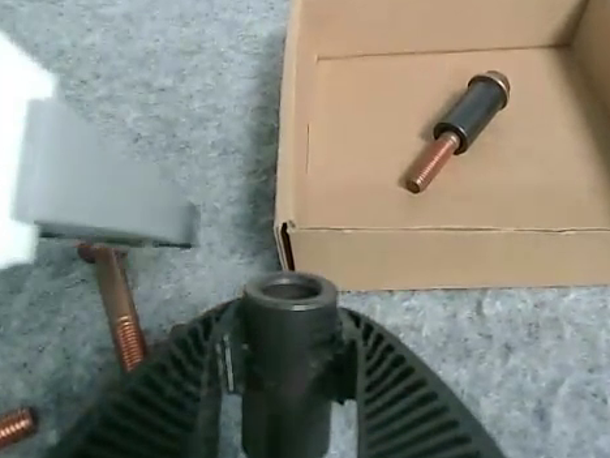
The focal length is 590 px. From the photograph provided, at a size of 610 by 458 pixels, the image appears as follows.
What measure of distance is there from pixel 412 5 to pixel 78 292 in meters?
0.206

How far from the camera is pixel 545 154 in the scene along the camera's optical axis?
25.8 centimetres

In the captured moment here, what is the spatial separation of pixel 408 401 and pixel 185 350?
0.040m

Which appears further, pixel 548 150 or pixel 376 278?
pixel 548 150

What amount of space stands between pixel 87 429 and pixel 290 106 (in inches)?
6.64

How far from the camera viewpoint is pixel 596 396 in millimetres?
191

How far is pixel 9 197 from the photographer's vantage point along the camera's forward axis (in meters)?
0.114

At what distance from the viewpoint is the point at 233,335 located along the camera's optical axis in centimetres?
11.2

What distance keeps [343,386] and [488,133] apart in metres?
0.187

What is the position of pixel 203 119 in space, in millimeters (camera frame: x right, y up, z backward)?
(-51, 55, -297)

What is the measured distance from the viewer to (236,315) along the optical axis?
4.53 inches

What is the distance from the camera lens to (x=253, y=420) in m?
0.120

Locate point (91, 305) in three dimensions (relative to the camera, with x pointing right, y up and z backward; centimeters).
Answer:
(-8.2, -2.9, -22.9)

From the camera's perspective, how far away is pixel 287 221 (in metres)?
0.194

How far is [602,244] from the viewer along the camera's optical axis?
0.193 metres

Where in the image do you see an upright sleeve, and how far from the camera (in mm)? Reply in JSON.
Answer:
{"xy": [282, 394], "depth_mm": 114}

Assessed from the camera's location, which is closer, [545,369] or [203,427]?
[203,427]
